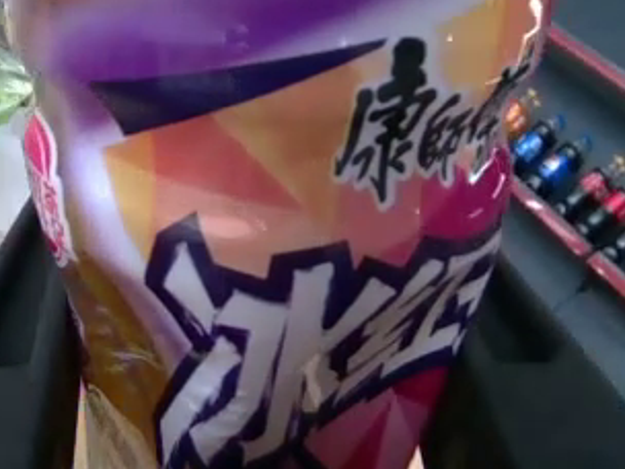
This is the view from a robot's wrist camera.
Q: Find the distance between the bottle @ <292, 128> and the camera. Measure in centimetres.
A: Its depth is about 6.2 cm.
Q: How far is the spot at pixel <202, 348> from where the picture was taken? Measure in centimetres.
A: Roughly 7.4 cm.
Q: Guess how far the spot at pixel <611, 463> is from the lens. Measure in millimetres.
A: The camera is 75 mm from the spot at pixel <611, 463>.
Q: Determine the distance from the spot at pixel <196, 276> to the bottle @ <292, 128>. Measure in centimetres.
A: The distance is about 1.9 cm.
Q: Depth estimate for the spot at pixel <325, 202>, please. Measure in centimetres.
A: Its depth is about 6.7 cm.
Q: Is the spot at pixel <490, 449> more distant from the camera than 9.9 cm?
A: No.
